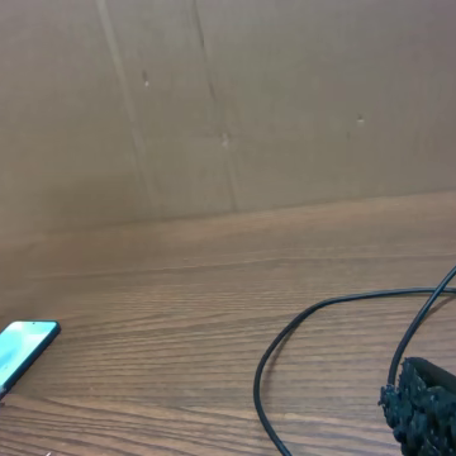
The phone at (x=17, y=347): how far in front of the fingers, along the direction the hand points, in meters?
0.277 m from the fingertips.
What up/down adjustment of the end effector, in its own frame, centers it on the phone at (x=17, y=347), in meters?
The gripper should go 0.234 m down.
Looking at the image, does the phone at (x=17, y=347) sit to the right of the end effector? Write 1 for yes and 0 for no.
0
